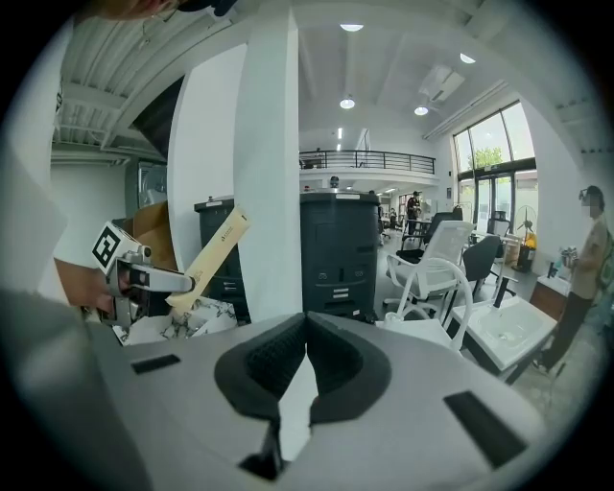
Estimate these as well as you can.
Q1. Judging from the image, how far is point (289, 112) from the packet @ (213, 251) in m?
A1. 0.581 m

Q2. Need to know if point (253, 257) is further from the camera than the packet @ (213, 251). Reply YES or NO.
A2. YES

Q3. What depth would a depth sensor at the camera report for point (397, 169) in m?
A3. 4.995 m

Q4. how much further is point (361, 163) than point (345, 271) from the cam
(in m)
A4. 4.517 m

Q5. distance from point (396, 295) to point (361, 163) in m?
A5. 5.675 m

